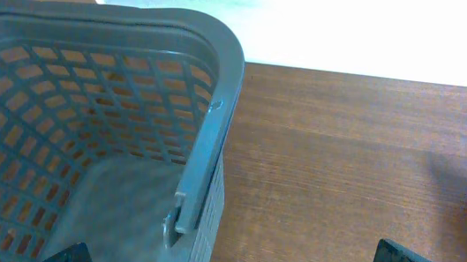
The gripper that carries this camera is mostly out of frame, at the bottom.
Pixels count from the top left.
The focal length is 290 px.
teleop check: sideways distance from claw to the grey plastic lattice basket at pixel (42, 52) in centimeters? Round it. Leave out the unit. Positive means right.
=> -20
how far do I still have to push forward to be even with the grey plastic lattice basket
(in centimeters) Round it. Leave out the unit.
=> 25
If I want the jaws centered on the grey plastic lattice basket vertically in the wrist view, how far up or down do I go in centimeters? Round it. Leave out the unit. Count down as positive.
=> -4
